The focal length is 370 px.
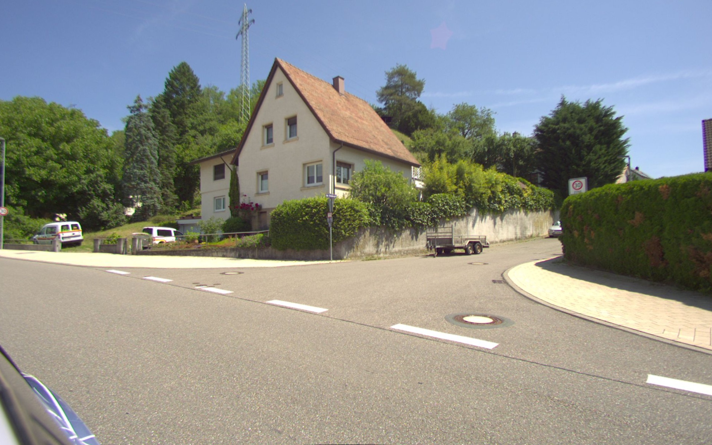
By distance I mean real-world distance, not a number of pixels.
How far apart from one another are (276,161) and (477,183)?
41.7 feet

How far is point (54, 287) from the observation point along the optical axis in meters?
9.57

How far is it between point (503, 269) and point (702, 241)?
5.56 metres

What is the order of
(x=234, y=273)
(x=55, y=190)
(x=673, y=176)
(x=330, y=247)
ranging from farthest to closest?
(x=55, y=190), (x=330, y=247), (x=234, y=273), (x=673, y=176)

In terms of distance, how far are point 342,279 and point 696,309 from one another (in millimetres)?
7431

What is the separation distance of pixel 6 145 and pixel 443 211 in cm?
3863

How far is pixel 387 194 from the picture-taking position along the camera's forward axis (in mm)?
18426

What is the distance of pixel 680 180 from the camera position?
7774mm

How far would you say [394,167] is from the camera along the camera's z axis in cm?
2400

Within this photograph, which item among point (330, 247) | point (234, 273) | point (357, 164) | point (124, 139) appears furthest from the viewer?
point (124, 139)

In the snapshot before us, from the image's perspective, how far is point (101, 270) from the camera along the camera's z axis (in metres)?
13.9

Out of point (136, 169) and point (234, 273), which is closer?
point (234, 273)

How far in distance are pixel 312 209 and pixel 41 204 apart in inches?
1280

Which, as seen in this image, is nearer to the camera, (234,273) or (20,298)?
(20,298)

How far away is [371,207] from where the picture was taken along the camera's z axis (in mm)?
17969

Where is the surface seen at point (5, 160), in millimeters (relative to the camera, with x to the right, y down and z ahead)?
(-30278, -5207, 32471)

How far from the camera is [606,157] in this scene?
31.3 metres

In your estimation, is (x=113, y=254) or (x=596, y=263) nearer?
(x=596, y=263)

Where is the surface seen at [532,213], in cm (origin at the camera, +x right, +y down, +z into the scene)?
(1427, -56, 2895)

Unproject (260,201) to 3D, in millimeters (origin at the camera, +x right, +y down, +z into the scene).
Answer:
(-5471, -1198, 22592)

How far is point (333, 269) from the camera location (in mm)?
13464

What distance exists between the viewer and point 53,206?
3766 centimetres

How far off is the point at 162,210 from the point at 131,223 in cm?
317
